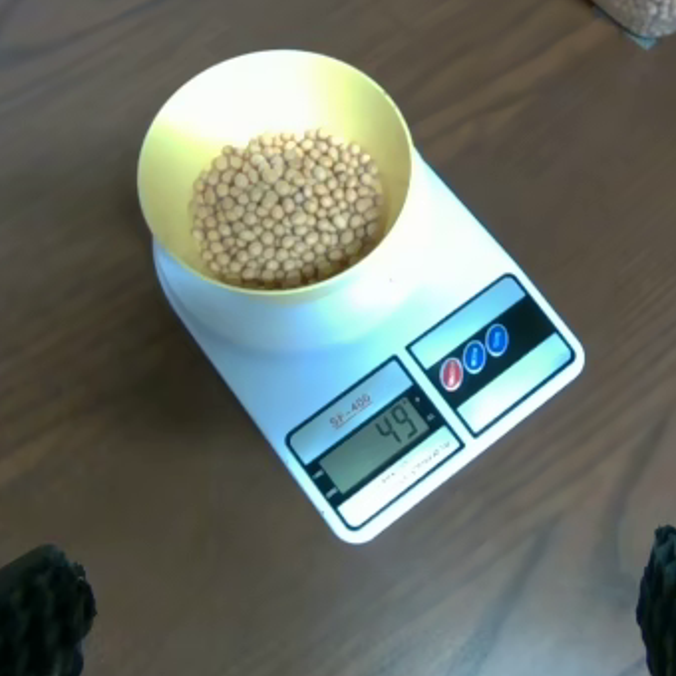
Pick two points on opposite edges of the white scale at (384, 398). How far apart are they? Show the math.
True size ~ 15.1 cm
Edges: (244, 406), (481, 228)
Size in pixels = sqrt((481 - 244)**2 + (406 - 228)**2) = 296 px
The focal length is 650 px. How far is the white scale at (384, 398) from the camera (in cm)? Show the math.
Distance from the camera = focal length * true size / size in pixels = 650 * 15.1 / 296 = 33.2 cm
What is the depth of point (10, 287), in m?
0.35
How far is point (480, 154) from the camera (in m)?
0.37
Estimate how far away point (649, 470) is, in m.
0.32
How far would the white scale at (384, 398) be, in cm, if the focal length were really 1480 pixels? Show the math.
Distance from the camera = focal length * true size / size in pixels = 1480 * 15.1 / 296 = 75.5 cm
